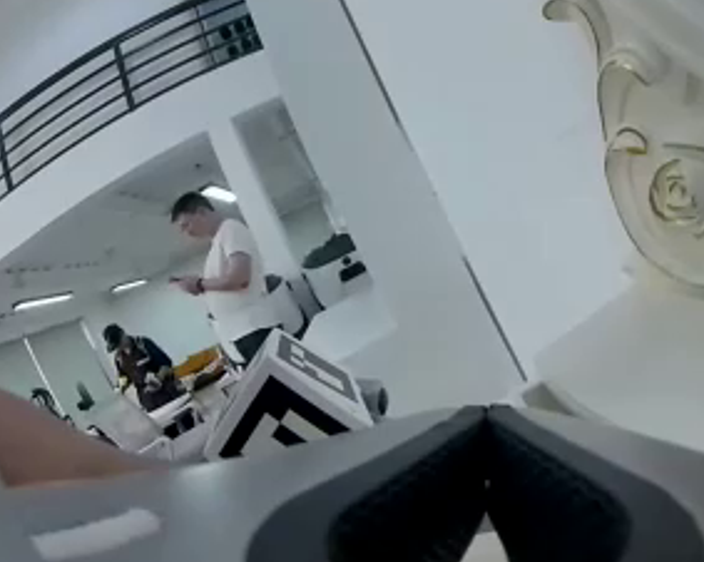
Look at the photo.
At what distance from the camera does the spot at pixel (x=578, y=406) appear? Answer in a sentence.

Along the camera's viewing axis, the spot at pixel (x=578, y=406) is 0.212 meters out.

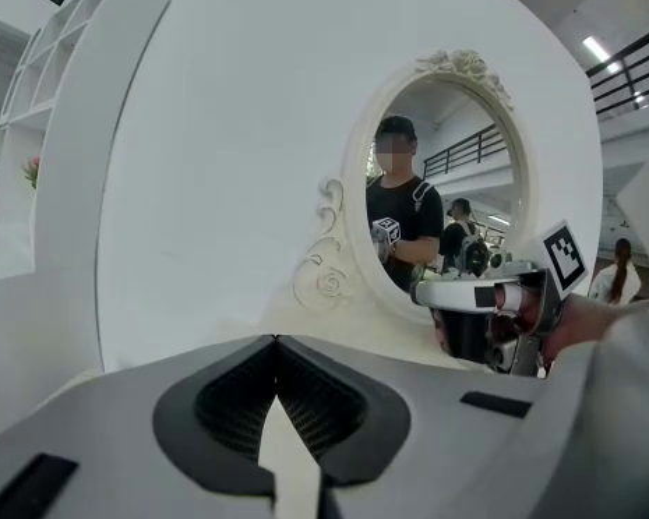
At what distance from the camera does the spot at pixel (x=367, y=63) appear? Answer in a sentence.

Along the camera's viewing axis, the spot at pixel (x=367, y=63) is 0.409 meters out.

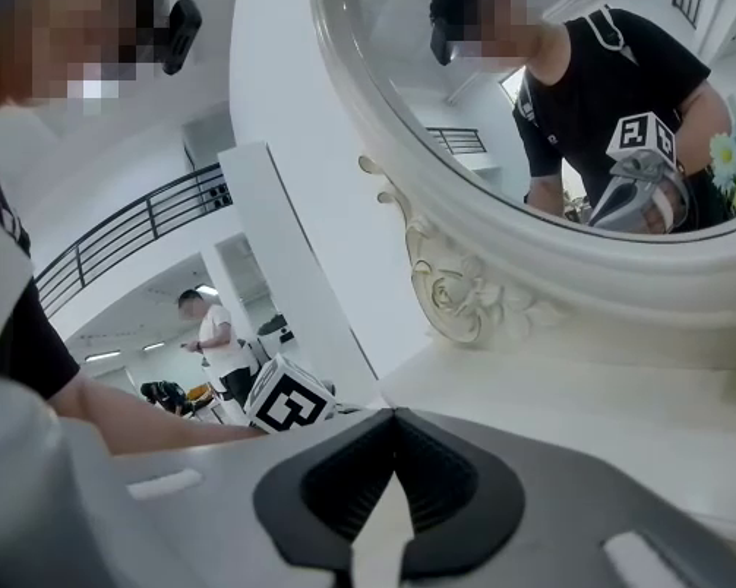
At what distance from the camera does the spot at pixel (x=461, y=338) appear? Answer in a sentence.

Along the camera's viewing axis, the spot at pixel (x=461, y=338) is 0.290 meters out.

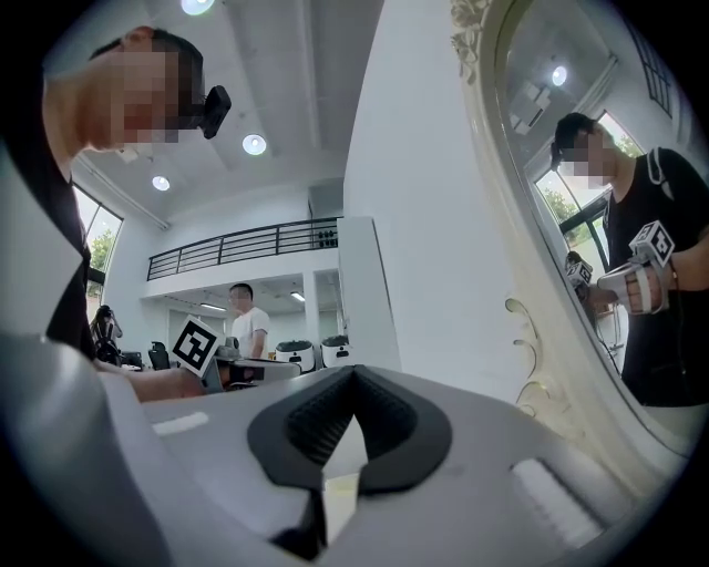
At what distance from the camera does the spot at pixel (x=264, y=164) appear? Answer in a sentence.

Along the camera's viewing axis, the spot at pixel (x=264, y=164) is 3.881 meters out.

